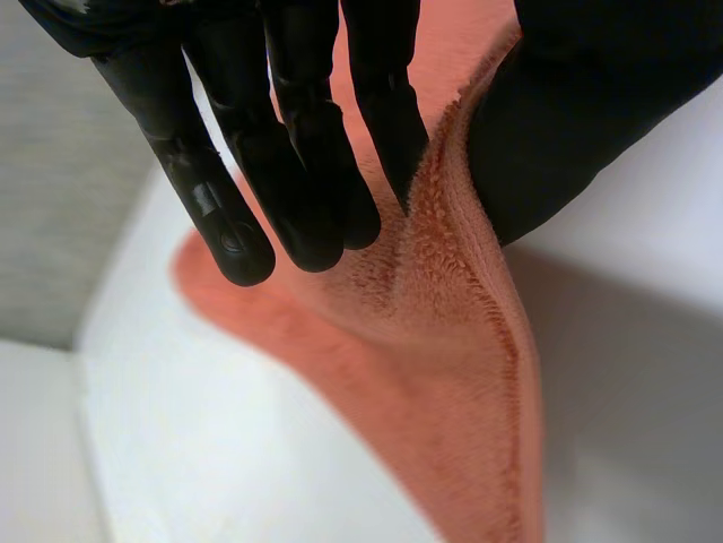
For this image, determine the depth of the point at (146, 272).
a. 0.542 m
b. 1.122 m
=> a. 0.542 m
For this image, determine the depth of the point at (27, 386).
a. 1.706 m
b. 0.975 m
c. 0.557 m
d. 0.318 m
=> c. 0.557 m
For this image, determine the depth of the point at (20, 264).
a. 0.100 m
b. 0.339 m
c. 0.625 m
d. 0.184 m
=> c. 0.625 m
For this image, determine the depth of the point at (40, 337).
a. 1.110 m
b. 0.667 m
c. 0.240 m
d. 0.400 m
=> b. 0.667 m
For this image, determine the depth of the point at (193, 350).
a. 0.382 m
b. 0.240 m
=> a. 0.382 m
For this image, determine the depth of the point at (9, 398).
a. 0.520 m
b. 0.340 m
=> a. 0.520 m
In this picture, how far from the camera is the point at (49, 416)?
a. 0.520 m
b. 1.038 m
=> a. 0.520 m
In the actual world, the point at (9, 398) is how far from the point at (193, 350)?
a. 0.476 m
b. 0.210 m
c. 0.316 m
=> c. 0.316 m
